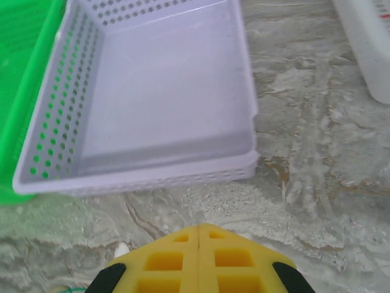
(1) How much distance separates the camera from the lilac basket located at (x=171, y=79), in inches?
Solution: 13.9 inches.
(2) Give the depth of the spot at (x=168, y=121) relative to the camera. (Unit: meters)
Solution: 0.323 meters.
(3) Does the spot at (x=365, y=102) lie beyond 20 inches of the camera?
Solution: No.
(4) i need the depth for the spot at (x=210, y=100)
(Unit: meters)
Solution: 0.319 meters.
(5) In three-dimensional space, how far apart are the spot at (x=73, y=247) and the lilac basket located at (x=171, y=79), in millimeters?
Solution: 256 millimeters.
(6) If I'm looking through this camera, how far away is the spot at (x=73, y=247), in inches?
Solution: 11.3 inches.
